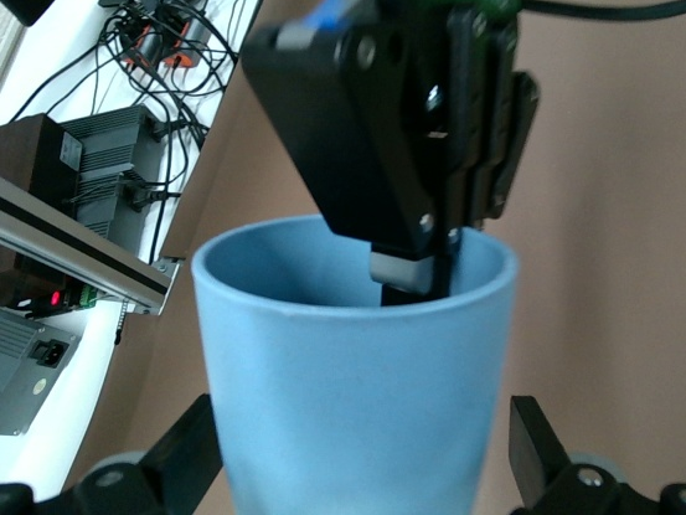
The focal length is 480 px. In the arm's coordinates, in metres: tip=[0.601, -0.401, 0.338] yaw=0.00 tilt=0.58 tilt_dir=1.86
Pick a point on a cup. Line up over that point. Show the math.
Cup: pixel (354, 406)
Spot straight below the gripper: (370, 404)
Offset right in the picture: about 0.011 m (as if seen from straight overhead; perspective puts the point's pixel left of the landing spot)
Offset up in the picture: about -0.006 m
Picture right, in the arm's axes = (cos(yaw), sin(yaw)) = (cos(0.00), sin(0.00)) = (1.000, 0.000)
Picture up, in the arm's axes = (-sin(yaw), cos(yaw)) = (0.000, 1.000)
Move = offset right * picture right + offset up * picture up = 0.011 * (1.000, 0.000) + (-0.006) * (0.000, 1.000) = (0.011, -0.006) m
Goal = tip + move = (0.601, -0.401) + (0.011, -0.006) = (0.612, -0.407) m
Length of the move = sqrt(0.011^2 + (-0.006)^2) = 0.013 m
Already lined up (within 0.02 m)? 0.013 < 0.02, so yes
